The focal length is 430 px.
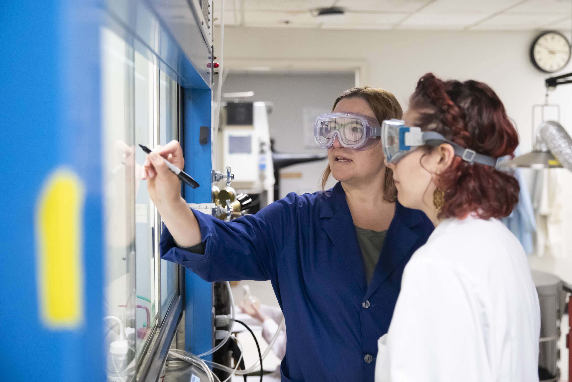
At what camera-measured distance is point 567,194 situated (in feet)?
14.1

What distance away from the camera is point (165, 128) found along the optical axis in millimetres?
1190

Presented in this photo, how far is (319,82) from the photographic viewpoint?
6.25 metres

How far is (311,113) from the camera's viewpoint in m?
6.24

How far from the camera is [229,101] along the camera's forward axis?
186 inches

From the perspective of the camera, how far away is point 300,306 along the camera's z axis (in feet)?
3.87

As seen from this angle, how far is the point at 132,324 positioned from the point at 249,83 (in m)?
5.62

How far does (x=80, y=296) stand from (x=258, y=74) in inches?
237

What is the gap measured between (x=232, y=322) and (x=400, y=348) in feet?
3.68

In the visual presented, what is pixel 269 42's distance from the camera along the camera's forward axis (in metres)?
4.10

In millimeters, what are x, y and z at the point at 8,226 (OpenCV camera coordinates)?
(-238, 30, 368)

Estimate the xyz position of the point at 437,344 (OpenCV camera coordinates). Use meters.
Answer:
(0.24, 0.24, 0.68)

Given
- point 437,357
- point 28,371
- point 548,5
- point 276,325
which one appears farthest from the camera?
point 548,5

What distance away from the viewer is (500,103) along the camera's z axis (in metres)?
0.84

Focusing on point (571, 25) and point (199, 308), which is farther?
point (571, 25)

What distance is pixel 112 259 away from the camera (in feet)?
2.14

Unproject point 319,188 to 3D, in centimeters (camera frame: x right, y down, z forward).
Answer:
(13, -1, 166)

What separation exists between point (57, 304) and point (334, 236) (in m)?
0.93

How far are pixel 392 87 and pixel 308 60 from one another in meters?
0.86

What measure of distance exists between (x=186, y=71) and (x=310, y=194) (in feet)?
1.86

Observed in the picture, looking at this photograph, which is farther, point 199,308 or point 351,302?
point 199,308

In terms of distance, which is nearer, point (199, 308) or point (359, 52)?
point (199, 308)

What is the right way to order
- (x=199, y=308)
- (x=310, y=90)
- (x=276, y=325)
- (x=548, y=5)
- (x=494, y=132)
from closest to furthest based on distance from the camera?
(x=494, y=132) → (x=199, y=308) → (x=276, y=325) → (x=548, y=5) → (x=310, y=90)
